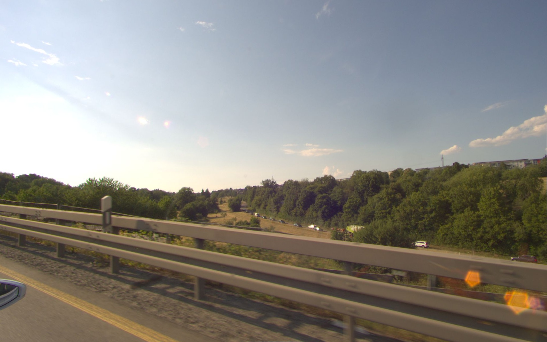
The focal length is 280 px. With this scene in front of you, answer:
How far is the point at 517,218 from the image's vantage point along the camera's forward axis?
253 feet

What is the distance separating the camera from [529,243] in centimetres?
6801

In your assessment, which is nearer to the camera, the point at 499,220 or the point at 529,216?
the point at 529,216

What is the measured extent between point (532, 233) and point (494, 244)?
26.0ft

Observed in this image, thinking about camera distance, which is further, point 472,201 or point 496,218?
point 472,201

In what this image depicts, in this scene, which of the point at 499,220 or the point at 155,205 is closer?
the point at 155,205

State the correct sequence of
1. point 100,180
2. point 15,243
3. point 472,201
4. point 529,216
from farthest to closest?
point 472,201 → point 529,216 → point 100,180 → point 15,243

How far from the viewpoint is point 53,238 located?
5.16 meters

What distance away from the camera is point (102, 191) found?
53278 mm

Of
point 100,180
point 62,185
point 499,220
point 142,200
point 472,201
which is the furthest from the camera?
point 472,201

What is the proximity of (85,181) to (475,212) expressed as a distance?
320ft

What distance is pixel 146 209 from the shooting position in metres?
57.4

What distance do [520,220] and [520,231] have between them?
1402 cm

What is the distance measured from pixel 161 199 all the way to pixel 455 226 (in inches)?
2974

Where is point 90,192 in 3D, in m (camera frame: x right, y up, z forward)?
(-34.09, -2.87, 52.04)

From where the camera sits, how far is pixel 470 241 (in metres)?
73.9

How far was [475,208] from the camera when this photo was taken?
258ft

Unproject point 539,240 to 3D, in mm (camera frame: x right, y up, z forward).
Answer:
(60340, -14047, 63615)

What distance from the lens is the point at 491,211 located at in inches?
2855

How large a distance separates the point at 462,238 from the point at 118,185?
85.8 meters

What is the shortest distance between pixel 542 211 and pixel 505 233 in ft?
29.3

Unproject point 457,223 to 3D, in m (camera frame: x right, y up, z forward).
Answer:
(49.80, -12.32, 75.81)

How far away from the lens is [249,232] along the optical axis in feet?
220
